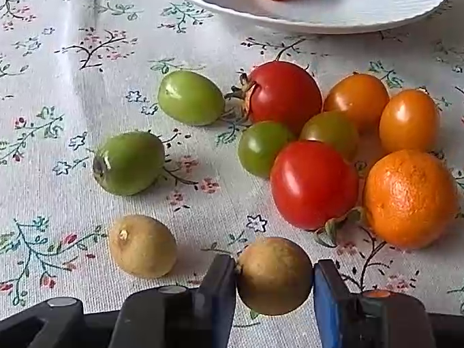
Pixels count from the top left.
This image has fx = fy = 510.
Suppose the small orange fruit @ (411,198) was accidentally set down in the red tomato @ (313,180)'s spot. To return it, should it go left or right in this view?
right
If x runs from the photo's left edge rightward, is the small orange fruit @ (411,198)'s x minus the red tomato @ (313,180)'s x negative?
no
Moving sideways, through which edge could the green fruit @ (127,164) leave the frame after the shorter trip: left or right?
left
